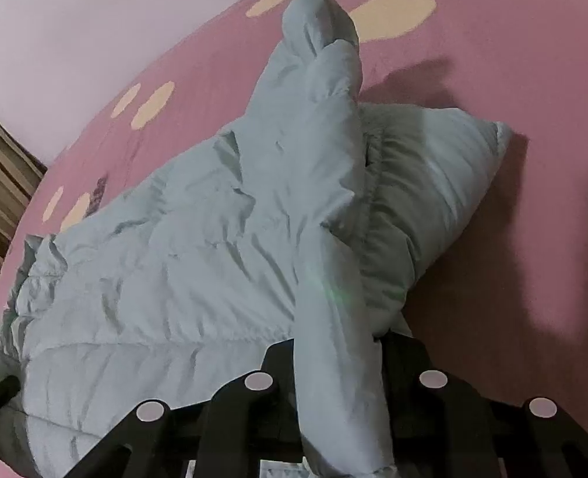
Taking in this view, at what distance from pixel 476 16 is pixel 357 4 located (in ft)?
0.476

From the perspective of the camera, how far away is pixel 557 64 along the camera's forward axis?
128mm

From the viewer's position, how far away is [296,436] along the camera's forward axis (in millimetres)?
68

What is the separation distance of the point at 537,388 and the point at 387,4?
30.5cm

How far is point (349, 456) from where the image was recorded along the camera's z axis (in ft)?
0.205

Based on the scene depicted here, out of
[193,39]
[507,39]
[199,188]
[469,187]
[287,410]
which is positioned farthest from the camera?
[193,39]

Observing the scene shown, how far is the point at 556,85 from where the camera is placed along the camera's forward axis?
0.408 feet

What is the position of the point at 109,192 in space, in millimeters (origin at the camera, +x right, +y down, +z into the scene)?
(-232, -54, 405)

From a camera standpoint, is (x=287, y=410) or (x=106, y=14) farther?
(x=106, y=14)

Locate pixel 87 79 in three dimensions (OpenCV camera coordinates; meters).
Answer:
(-0.596, -0.427, 0.816)

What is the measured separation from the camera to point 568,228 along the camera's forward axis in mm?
97

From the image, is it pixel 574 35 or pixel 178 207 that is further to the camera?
pixel 178 207

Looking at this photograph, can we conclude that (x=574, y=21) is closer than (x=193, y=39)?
Yes

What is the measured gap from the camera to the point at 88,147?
2.233 feet

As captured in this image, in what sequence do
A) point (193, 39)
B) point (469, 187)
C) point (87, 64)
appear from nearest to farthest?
point (469, 187)
point (193, 39)
point (87, 64)

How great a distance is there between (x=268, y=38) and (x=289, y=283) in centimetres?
32.3

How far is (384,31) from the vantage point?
23.3 cm

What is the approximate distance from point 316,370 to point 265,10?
0.520m

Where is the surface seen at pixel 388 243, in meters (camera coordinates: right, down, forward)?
(0.032, 0.002, 0.119)

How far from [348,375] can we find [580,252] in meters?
0.089

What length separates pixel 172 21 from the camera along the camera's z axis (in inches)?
27.27

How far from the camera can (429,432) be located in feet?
0.204

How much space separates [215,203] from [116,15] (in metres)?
0.797
